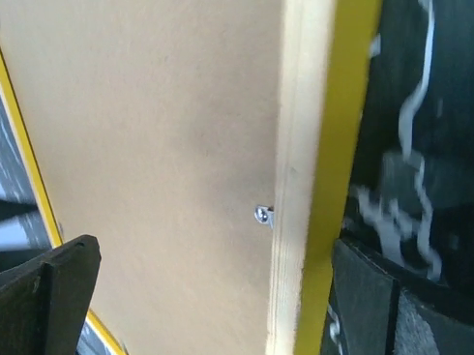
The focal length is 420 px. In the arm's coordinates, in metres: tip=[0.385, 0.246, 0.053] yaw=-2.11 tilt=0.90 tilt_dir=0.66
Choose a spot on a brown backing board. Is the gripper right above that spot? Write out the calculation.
Brown backing board: pixel (141, 42)
Going straight down, the gripper lands at: (274, 211)
Offset right in the picture ≈ -0.086 m
Offset up in the picture ≈ 0.050 m
Picture right, in the arm's axes = (cos(yaw), sin(yaw)) = (cos(-2.11), sin(-2.11)) = (-0.513, -0.858)
Picture up, in the arm's axes = (-sin(yaw), cos(yaw)) = (0.858, -0.513)
Move = offset right × picture right + offset up × picture up = -0.086 × (-0.513, -0.858) + 0.050 × (0.858, -0.513) = (0.087, 0.048) m
Goal = tip + move = (0.385, 0.246) + (0.087, 0.048) = (0.472, 0.294) m
Length of the move = √(0.087² + 0.048²) = 0.099 m
Lined up (within 0.02 m)? 0.099 ≥ 0.02, so no
